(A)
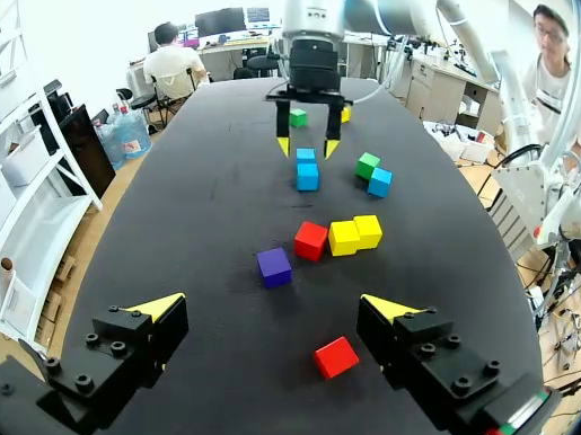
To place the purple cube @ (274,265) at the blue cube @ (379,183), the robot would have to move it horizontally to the right in the image.
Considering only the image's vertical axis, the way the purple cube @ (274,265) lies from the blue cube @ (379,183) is down.
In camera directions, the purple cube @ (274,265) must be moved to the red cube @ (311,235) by 4.3 centimetres right, 3.0 centimetres up and 2.5 centimetres forward.
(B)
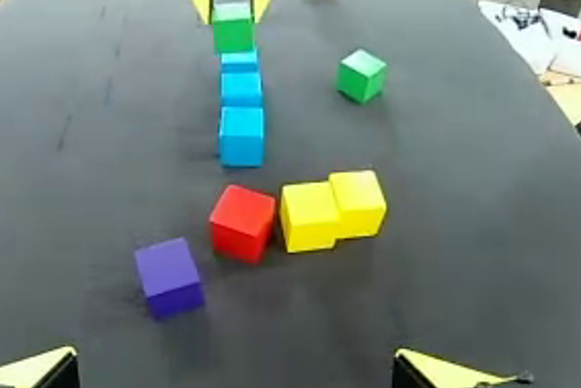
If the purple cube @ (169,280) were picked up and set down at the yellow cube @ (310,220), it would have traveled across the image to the right.
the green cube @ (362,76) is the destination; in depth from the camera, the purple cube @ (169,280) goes farther
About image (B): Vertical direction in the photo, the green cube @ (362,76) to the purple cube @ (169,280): down.
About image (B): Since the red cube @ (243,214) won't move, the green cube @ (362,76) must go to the left in the image to meet it.
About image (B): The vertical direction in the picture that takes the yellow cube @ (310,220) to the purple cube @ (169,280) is down.
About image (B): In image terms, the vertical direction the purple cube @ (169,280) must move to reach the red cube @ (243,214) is up.
